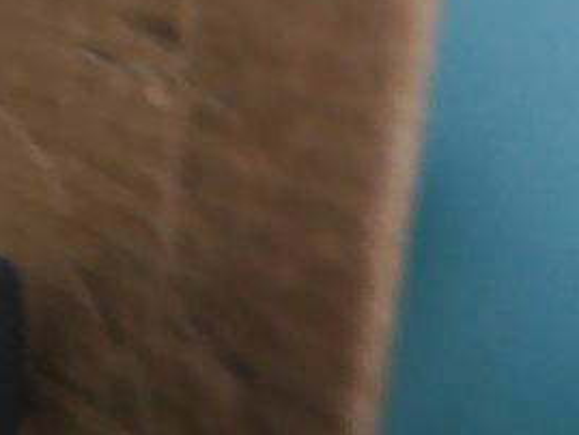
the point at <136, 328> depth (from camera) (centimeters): 11.7
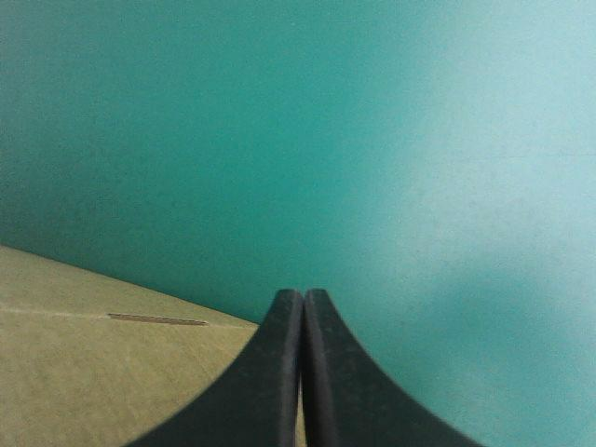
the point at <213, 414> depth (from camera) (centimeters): 6.6
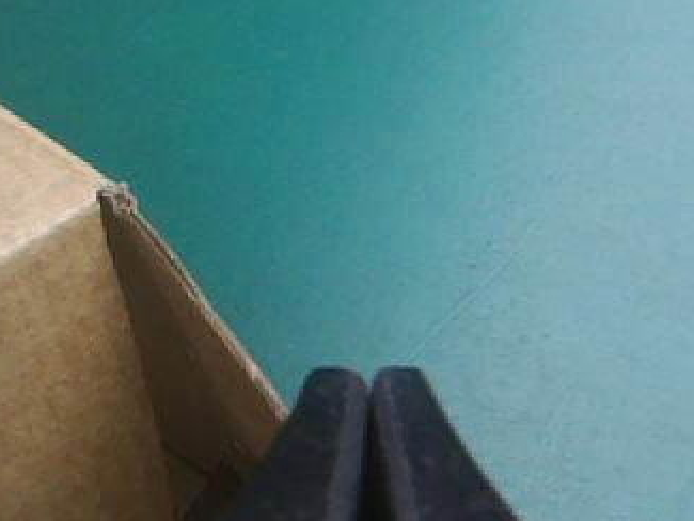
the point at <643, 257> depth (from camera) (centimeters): 33.4
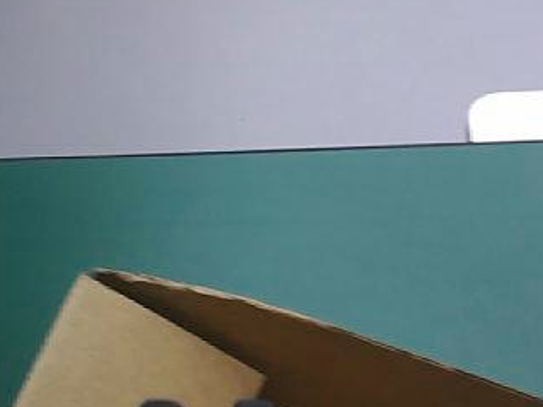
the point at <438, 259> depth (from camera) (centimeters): 49.2
